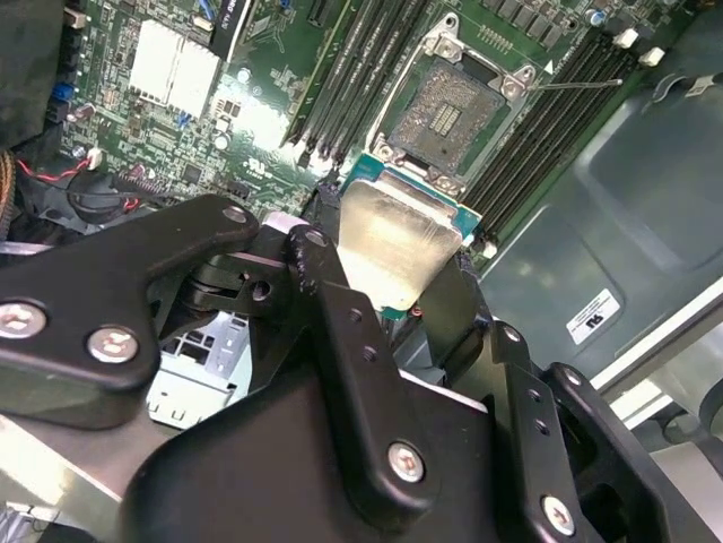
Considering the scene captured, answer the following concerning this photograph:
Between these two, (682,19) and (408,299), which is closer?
(408,299)

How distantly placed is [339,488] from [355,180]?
0.307 feet

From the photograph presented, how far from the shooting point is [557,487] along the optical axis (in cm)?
7.2

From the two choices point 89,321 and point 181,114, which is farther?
point 181,114

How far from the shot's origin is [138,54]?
0.835 feet

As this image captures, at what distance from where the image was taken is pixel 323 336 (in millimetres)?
81

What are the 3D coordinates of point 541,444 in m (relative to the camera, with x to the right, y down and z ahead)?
(0.033, 0.031, 0.080)

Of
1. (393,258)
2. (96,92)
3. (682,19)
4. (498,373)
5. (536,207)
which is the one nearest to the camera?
(498,373)

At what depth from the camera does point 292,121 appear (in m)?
0.268

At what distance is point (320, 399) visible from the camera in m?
0.073

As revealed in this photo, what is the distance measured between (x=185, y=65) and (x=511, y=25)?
0.617ft

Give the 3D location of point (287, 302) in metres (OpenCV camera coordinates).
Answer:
(-0.017, 0.008, 0.107)

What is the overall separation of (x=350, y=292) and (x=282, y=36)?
8.62 inches

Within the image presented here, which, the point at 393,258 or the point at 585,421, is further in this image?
the point at 393,258

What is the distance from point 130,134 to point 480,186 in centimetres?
23.6

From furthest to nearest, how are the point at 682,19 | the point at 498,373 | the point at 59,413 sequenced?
the point at 682,19
the point at 498,373
the point at 59,413

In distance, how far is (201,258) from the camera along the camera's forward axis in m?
0.090

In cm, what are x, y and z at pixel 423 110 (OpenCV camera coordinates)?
(3.9, -9.8, 27.7)

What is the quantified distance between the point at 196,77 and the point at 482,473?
266mm

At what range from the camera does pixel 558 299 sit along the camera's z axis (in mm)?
261

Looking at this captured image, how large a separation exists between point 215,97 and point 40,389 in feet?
0.850

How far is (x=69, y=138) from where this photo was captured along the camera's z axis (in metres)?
0.294

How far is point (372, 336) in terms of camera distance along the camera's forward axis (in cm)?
8.4
